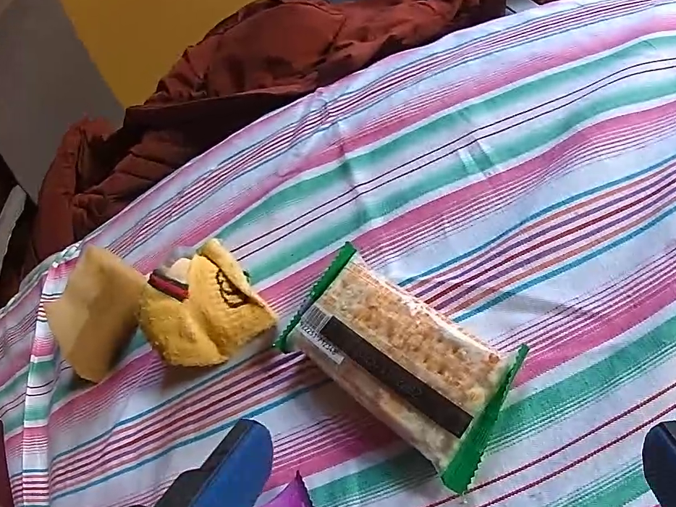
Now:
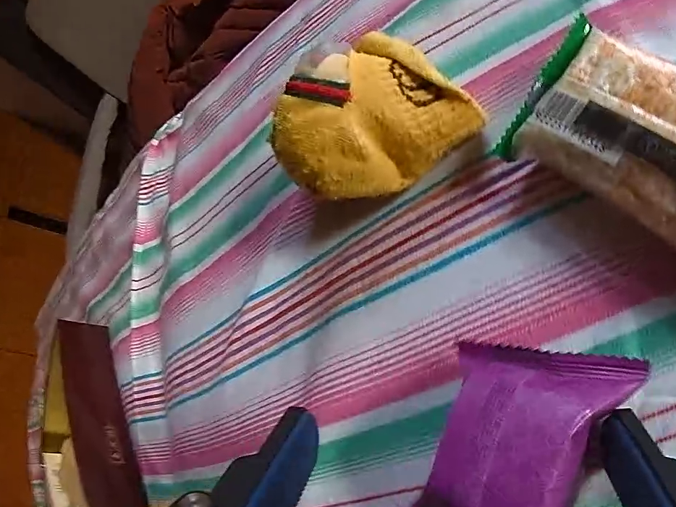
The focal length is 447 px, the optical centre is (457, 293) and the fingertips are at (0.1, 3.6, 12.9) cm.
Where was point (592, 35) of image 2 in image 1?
[350, 261]
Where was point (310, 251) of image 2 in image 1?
[161, 396]
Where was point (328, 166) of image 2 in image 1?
[171, 343]
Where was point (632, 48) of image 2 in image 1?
[379, 270]
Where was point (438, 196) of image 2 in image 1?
[243, 370]
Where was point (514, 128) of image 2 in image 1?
[289, 330]
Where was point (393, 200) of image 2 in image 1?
[215, 369]
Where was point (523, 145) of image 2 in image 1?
[294, 342]
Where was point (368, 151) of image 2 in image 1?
[196, 336]
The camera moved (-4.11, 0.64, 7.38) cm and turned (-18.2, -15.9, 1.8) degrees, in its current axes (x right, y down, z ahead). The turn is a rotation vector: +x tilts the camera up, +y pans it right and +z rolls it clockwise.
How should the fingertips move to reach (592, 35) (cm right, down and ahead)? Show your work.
Match in image 1: (350, 261)
Lens distortion: too large to triangulate
Depth by eye ≈ 12.9 cm
Right of the camera ≈ 4.6 cm
Down from the camera ≈ -8.8 cm
Offset = (right, down, depth) − fingertips = (4.6, -8.8, 12.9) − (0.1, 3.6, 12.9) = (4.5, -12.4, 0.0) cm
Would the fingertips close on that exact spot? no
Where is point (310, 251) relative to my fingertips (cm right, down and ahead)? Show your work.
Match in image 1: (161, 396)
Lens distortion: too large to triangulate
Depth by eye ≈ 18.9 cm
Right of the camera ≈ -6.5 cm
Down from the camera ≈ -1.8 cm
Offset = (right, down, depth) − fingertips = (-6.5, -1.8, 18.9) − (0.1, 3.6, 12.9) = (-6.6, -5.4, 6.0) cm
Would the fingertips close on that exact spot? no
